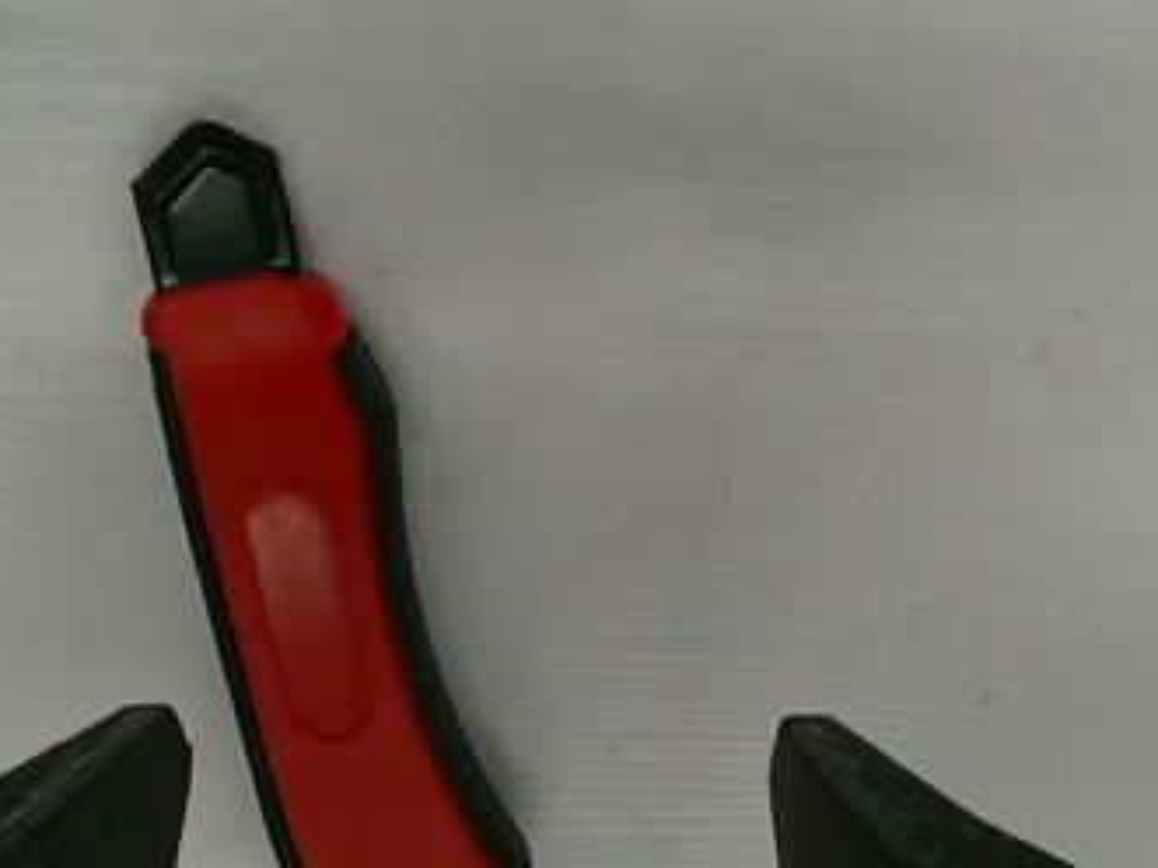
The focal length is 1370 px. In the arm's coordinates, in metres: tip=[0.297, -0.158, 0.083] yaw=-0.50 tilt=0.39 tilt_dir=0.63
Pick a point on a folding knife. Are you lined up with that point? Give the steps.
Folding knife: pixel (327, 659)
Where the gripper would land: (416, 465)
Gap right in the picture ≈ -0.016 m
Gap up in the picture ≈ -0.021 m
Picture right, in the arm's axes = (cos(yaw), sin(yaw)) = (cos(-0.50), sin(-0.50)) = (0.878, -0.479)
Picture up, in the arm's axes = (-sin(yaw), cos(yaw)) = (0.479, 0.878)
Move = gap right × picture right + gap up × picture up = -0.016 × (0.878, -0.479) + (-0.021) × (0.479, 0.878) = (-0.024, -0.011) m
Goal = tip + move = (0.297, -0.158) + (-0.024, -0.011) = (0.273, -0.169) m
Distance to move = √((-0.024)² + (-0.011)²) = 0.026 m
Lined up (within 0.02 m)? 0.026 ≥ 0.02, so no
